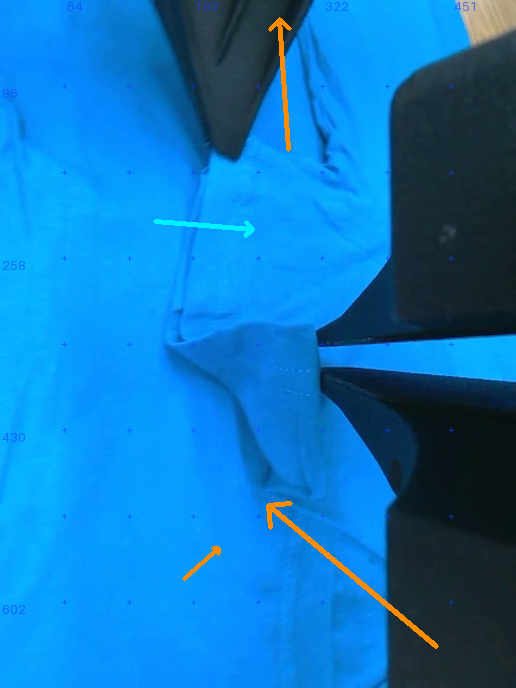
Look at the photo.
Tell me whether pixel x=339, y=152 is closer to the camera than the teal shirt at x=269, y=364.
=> Nope
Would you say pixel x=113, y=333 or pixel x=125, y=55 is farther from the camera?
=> pixel x=125, y=55
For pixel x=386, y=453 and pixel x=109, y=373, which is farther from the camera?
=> pixel x=109, y=373
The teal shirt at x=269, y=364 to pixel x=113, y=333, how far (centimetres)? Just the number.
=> 6.3
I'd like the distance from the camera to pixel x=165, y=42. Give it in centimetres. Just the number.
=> 22.0
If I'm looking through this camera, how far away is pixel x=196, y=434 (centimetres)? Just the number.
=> 16.1
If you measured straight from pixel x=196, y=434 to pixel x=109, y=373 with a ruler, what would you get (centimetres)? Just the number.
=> 4.0
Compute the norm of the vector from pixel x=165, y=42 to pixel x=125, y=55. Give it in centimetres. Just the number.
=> 2.5
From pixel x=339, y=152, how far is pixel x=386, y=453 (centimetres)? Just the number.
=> 19.3
